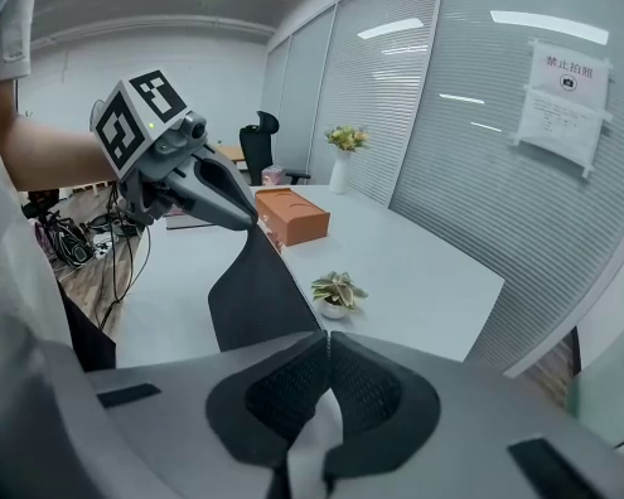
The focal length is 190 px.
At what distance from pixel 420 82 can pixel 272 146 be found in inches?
87.83

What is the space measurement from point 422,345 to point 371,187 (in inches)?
41.83

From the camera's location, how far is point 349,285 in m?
0.320

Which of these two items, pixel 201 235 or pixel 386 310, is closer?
pixel 386 310

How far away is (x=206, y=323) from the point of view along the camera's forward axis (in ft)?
0.962

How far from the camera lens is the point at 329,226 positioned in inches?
25.40

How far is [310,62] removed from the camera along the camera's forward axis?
4.659ft

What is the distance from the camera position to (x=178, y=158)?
16.2cm

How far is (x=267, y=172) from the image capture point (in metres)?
1.444

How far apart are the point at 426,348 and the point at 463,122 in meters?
0.947

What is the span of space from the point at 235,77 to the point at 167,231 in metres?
3.443

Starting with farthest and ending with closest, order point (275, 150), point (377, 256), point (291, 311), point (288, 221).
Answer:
1. point (275, 150)
2. point (377, 256)
3. point (288, 221)
4. point (291, 311)

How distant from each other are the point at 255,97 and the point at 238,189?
3.635m

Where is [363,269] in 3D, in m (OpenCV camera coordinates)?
(0.130, 0.051, 0.468)

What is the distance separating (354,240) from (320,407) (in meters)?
0.463

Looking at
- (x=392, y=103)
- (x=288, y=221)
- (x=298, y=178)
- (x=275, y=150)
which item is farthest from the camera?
(x=275, y=150)

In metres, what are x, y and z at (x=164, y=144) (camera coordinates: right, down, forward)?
(-0.141, -0.095, 0.142)

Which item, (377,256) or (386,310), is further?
(377,256)

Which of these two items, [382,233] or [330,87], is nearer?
[382,233]

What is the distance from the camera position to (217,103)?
2506mm

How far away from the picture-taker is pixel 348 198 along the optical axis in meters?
0.933

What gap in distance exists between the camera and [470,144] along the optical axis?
604 mm

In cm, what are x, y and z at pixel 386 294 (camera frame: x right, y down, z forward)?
(16.5, 10.2, 40.2)
